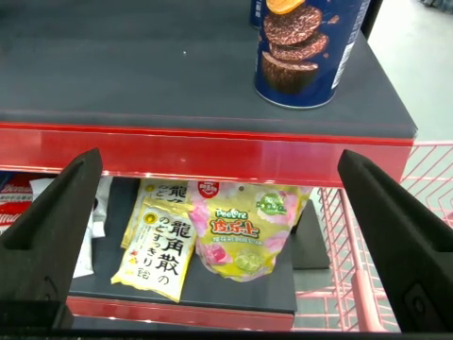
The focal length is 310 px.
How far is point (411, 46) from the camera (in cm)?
231.8
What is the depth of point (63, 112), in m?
0.238
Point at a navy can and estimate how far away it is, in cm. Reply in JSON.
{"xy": [310, 27], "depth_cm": 19.1}
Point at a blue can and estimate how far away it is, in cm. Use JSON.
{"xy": [251, 19], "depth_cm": 34.2}
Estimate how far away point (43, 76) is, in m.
0.281
